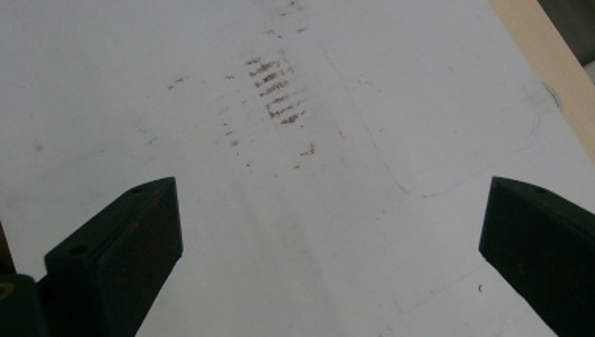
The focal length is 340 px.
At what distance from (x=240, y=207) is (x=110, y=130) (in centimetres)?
12.6

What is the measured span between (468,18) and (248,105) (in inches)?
10.14

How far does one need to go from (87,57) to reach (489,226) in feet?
1.089

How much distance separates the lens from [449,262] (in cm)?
29.4

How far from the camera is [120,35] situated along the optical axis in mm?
307

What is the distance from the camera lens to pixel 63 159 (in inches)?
10.75

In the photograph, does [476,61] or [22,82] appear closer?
[22,82]

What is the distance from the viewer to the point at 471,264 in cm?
29.7

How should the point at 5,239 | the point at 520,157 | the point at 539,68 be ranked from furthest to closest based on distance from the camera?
the point at 539,68 > the point at 520,157 > the point at 5,239

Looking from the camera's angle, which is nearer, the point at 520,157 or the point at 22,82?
the point at 22,82

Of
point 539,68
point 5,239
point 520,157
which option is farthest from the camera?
point 539,68

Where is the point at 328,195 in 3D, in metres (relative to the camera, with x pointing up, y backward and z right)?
(-0.023, -0.295, 0.027)

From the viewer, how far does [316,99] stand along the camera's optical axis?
12.45 inches

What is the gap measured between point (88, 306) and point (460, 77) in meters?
0.368

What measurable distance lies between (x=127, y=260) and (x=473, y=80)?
366 millimetres

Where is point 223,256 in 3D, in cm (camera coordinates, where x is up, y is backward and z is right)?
(-7.0, -27.1, -5.9)

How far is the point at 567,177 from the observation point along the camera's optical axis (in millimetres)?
333

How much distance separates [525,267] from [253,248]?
0.217m

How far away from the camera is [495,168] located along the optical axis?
32.4 centimetres

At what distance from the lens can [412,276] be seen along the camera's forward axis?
0.940 ft

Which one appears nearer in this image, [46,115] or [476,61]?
[46,115]

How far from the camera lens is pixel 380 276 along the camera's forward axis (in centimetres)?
28.3

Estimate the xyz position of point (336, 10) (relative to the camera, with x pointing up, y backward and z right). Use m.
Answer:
(0.160, -0.345, 0.040)
